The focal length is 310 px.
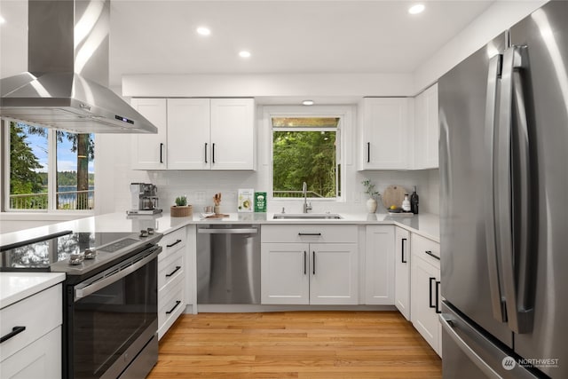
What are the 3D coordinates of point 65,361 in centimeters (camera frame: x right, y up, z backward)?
(-89, -70, -127)

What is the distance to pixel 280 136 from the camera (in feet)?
12.7

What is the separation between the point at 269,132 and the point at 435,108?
184 centimetres

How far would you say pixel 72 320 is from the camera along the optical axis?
129cm

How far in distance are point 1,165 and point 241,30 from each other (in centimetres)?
381

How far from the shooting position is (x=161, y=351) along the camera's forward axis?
92.7 inches

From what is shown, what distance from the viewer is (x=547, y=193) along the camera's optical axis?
0.87m

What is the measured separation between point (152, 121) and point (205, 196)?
3.36 feet

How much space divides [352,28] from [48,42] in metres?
2.02

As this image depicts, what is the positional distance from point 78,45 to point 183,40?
889 mm

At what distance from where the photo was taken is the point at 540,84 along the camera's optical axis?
2.89 ft

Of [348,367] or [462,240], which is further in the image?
[348,367]

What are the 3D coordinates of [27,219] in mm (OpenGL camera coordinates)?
(-3221, -378, -3900)

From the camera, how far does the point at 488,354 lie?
113cm

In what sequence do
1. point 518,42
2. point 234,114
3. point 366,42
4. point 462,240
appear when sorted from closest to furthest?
1. point 518,42
2. point 462,240
3. point 366,42
4. point 234,114

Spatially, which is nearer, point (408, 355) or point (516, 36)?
point (516, 36)

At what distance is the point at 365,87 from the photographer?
132 inches

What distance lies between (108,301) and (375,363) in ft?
5.87

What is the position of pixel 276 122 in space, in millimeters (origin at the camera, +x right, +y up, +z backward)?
(-94, 839, -3869)

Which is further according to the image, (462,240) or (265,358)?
(265,358)

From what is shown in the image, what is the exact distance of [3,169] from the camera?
13.2 feet

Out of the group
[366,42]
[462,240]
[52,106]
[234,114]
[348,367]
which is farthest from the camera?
[234,114]

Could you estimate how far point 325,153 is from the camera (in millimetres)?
3918
